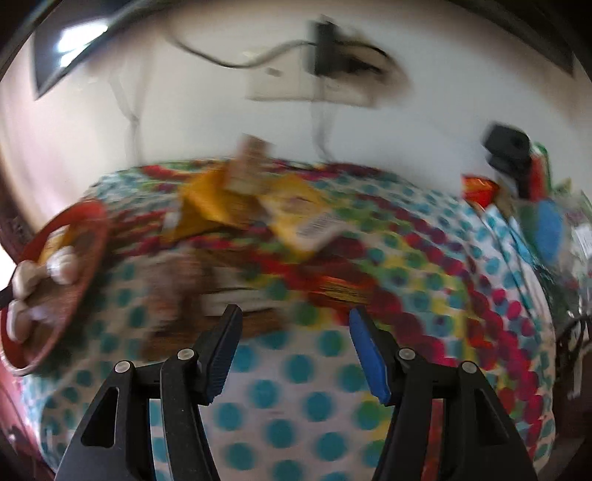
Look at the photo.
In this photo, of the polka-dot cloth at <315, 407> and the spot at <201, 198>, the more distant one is the spot at <201, 198>.
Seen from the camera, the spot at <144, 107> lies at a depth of 289 millimeters.
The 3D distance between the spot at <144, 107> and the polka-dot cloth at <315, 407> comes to 507 millimeters.
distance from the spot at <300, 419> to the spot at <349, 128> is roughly 349 millimeters
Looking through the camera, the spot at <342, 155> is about 326 millimeters away.
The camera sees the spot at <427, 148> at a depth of 281 millimeters.
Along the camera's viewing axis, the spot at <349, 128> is 291 millimeters out.
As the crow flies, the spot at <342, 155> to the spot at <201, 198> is 227 millimeters.
